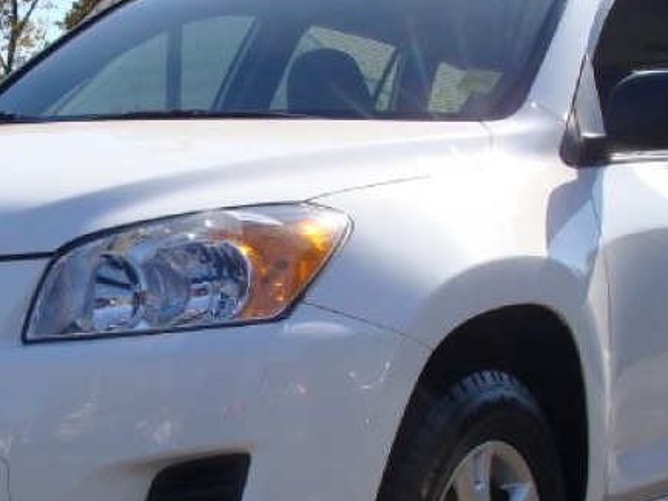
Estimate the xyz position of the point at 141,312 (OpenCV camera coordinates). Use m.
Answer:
(-0.33, 0.11, 2.94)

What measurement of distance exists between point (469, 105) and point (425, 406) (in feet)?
3.16

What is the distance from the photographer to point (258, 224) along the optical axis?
305 centimetres

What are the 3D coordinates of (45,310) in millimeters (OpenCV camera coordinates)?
(-503, 104, 2940)

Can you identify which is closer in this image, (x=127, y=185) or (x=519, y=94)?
(x=127, y=185)

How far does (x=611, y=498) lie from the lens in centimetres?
397

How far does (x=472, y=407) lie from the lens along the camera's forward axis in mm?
3286

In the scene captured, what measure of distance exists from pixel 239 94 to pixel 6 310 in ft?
4.59

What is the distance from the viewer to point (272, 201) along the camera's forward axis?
312 centimetres

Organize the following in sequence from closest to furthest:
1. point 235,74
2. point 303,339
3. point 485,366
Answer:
point 303,339 → point 485,366 → point 235,74

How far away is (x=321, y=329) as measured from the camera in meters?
2.97

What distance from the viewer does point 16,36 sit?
46.6 meters

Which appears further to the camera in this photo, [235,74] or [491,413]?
[235,74]

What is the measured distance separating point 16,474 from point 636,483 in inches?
69.2

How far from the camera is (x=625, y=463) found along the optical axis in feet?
13.1

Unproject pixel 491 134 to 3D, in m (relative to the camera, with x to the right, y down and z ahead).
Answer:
(0.34, -0.25, 3.75)

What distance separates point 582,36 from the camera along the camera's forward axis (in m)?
4.17

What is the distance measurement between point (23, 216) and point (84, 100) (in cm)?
146

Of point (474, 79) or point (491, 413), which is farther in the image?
point (474, 79)

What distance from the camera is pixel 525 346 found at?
12.2ft

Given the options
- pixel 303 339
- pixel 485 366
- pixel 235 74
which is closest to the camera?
pixel 303 339

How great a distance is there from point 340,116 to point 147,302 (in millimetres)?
1132

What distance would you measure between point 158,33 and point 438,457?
192 centimetres
